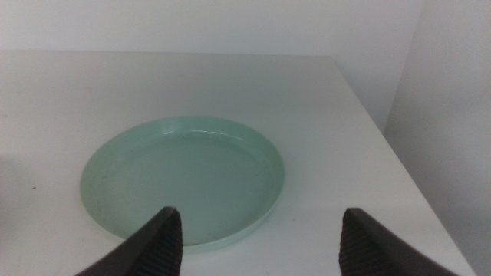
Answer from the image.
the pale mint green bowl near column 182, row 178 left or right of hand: Left
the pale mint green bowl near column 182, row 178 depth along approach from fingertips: 0.21 m
